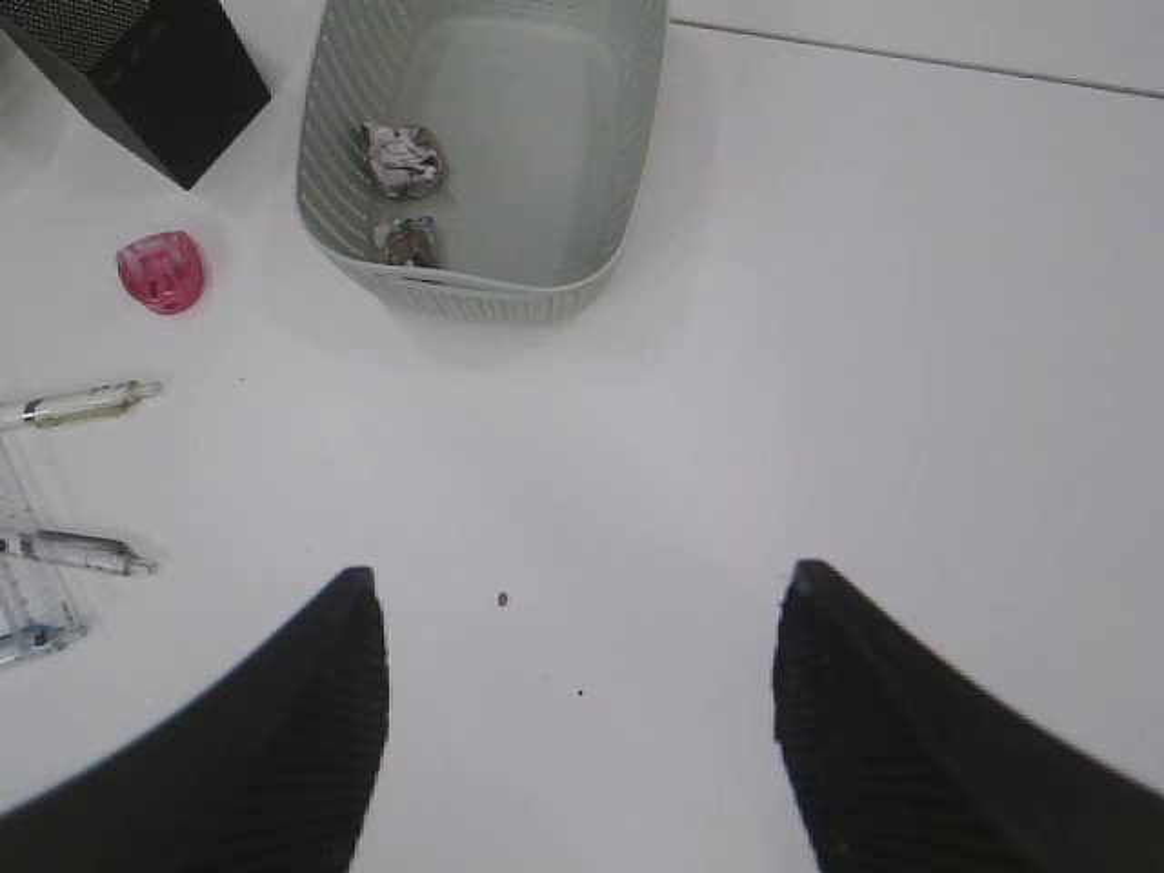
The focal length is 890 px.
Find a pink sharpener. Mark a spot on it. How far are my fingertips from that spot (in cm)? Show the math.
Where the fingertips would meet: pixel (576, 588), depth ≈ 12.1 cm
Pink sharpener: pixel (164, 277), depth ≈ 45.8 cm
Ahead = object depth − fingertip depth = 45.8 − 12.1 = 33.7 cm
Right of the fingertips ≈ -21.3 cm
Down from the fingertips ≈ -8.9 cm
Straight-line distance = √(ahead² + right² + down²) = √(33.7² + (-21.3)² + (-8.9)²) = 40.8 cm
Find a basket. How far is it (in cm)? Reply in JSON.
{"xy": [535, 91], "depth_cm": 50.2}
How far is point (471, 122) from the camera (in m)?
0.497
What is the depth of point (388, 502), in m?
0.451
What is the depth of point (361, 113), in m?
0.465
